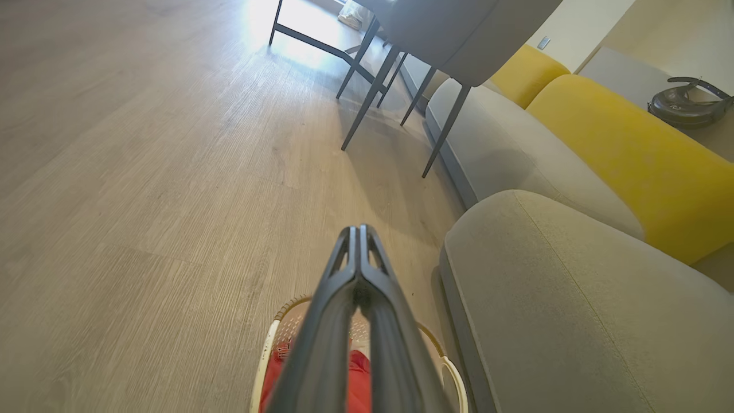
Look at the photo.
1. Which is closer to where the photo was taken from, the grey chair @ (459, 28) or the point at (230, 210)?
the point at (230, 210)
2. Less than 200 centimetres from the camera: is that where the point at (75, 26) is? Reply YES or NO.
YES
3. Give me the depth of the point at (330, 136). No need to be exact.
about 114 centimetres
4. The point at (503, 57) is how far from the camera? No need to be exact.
about 93 centimetres
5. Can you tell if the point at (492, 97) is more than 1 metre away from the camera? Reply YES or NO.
YES
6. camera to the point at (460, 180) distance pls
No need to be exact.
about 121 centimetres
